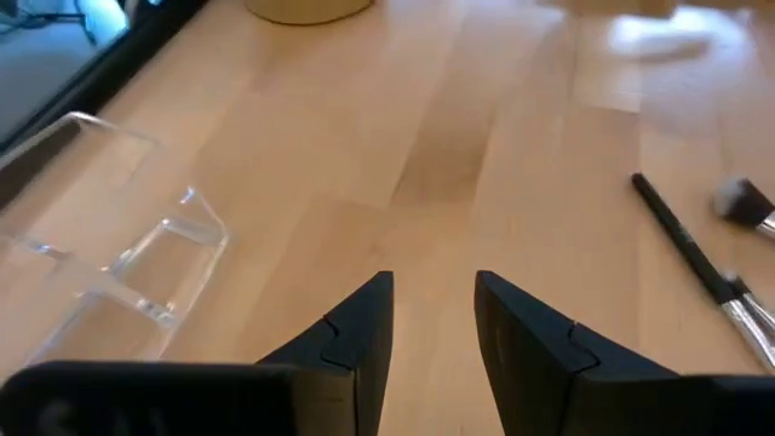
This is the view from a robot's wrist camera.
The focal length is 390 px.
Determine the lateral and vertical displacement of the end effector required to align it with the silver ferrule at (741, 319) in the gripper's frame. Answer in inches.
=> Shift 6.1in to the right and 2.0in down.
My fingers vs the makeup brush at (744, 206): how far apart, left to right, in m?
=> Maybe 0.178m to the right.
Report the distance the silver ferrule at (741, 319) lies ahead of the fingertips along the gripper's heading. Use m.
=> 0.060m.
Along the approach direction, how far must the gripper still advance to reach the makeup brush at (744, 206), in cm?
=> 10.2cm from the fingertips.
